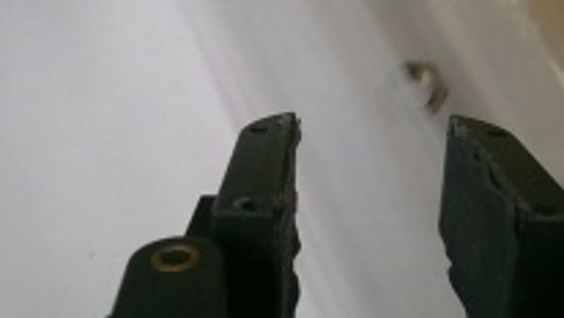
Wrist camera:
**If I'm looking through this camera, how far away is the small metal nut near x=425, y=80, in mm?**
246 mm, roughly.

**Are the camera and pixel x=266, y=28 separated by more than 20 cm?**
Yes

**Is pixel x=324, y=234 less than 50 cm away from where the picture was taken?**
Yes

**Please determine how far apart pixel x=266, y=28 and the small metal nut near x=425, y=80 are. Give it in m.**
It comes to 0.073 m.

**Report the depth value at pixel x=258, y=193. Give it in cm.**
Roughly 7.9 cm.

